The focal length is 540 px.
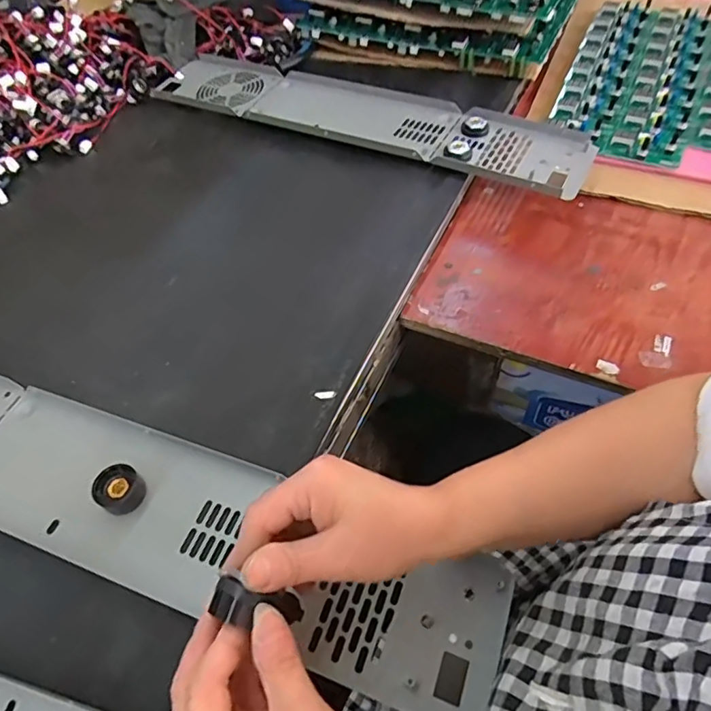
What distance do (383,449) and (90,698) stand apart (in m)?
0.810

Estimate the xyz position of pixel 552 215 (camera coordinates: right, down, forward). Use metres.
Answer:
(0.208, -0.148, 0.571)

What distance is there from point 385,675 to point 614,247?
439 mm

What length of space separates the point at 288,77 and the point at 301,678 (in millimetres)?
673

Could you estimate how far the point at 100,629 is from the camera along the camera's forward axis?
330mm

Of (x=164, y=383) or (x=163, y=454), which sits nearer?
(x=163, y=454)

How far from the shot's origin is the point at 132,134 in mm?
680

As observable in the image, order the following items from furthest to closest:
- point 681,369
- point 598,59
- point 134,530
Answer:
point 598,59, point 681,369, point 134,530

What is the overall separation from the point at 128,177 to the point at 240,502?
0.443m

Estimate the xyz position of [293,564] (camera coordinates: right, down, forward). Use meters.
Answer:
(-0.030, 0.100, 0.259)

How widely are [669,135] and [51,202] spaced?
0.702 metres

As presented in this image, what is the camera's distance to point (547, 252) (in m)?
0.537

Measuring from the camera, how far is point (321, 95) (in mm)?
663

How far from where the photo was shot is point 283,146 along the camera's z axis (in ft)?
2.096

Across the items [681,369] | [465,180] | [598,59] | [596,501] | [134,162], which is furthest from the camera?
[598,59]

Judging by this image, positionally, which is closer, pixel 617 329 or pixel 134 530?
pixel 134 530

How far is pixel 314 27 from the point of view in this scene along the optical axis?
738mm

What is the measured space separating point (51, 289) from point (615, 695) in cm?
55.4

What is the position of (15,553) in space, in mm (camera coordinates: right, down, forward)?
(-224, 131, 356)

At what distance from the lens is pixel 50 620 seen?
332mm

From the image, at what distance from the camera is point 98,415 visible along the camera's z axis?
415 mm

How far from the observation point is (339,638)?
0.326 m

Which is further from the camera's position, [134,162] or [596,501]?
[134,162]
